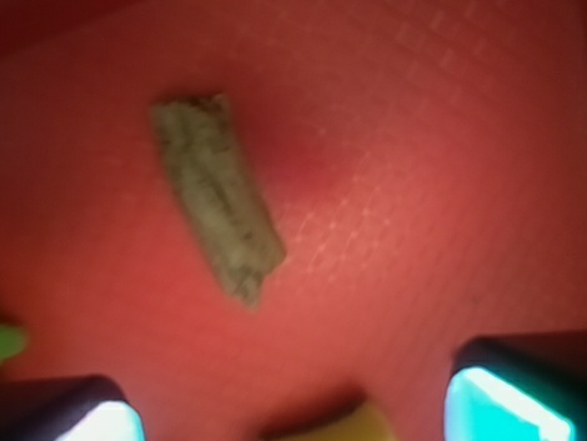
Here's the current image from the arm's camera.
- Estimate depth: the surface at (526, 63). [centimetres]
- About 12.4 centimetres.
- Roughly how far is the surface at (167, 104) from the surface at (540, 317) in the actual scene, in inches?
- About 6.0 inches.
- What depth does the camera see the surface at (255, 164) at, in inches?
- About 4.8 inches.
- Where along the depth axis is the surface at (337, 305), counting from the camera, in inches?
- About 5.5 inches.
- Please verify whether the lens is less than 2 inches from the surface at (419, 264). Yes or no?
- No.
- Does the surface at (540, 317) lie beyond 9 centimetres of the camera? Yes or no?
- Yes.
